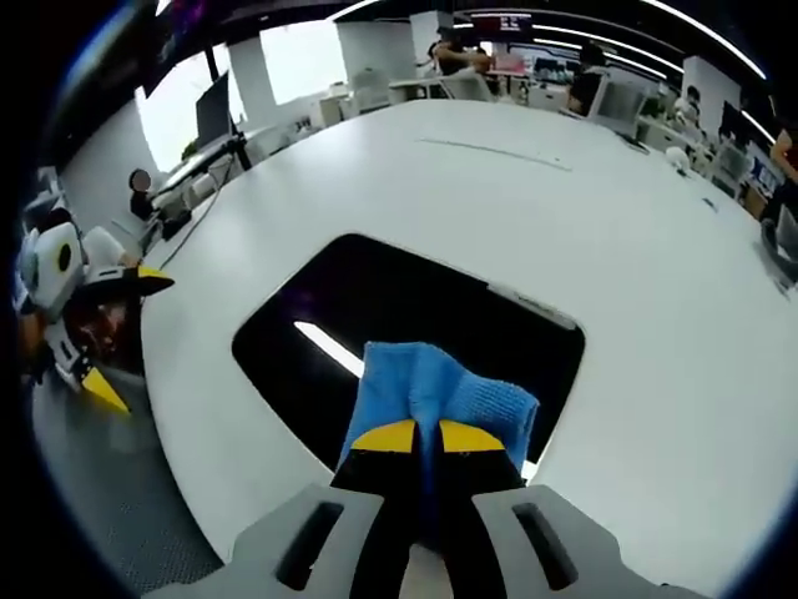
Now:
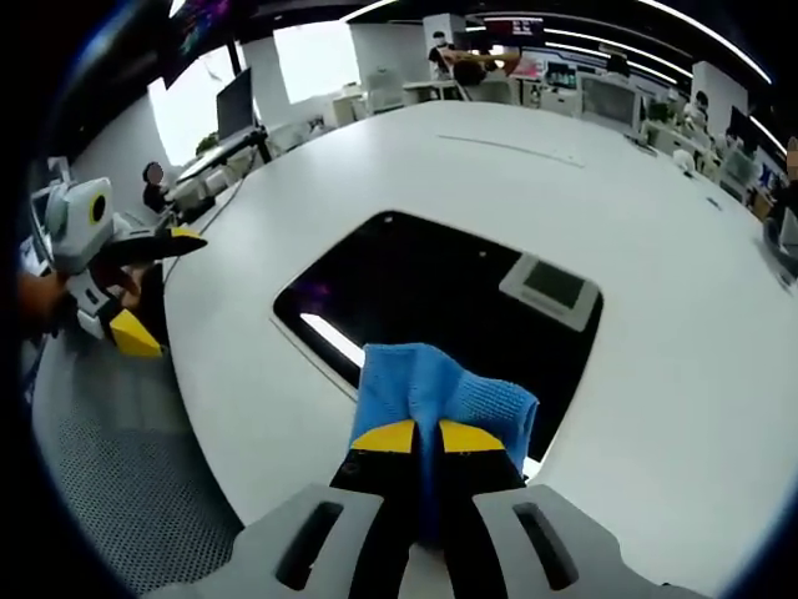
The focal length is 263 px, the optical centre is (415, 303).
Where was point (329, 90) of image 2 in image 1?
[316, 90]
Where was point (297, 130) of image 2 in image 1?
[284, 131]
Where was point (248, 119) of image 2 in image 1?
[226, 126]
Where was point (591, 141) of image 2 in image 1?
[582, 141]
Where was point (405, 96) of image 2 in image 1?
[392, 95]
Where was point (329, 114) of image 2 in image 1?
[316, 114]
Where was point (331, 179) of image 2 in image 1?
[305, 191]
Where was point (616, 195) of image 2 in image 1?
[610, 202]
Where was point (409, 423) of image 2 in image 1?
on the gripper
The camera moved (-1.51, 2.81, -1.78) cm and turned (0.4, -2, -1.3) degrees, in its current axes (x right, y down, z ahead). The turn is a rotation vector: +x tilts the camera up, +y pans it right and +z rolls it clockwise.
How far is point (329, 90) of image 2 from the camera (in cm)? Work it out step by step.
Same point in image 1: (316, 90)
Lens distortion: too large to triangulate
Depth ≈ 361.2 cm
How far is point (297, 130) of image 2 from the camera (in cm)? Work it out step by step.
Same point in image 1: (284, 131)
Lens distortion: too large to triangulate
Depth ≈ 373.4 cm
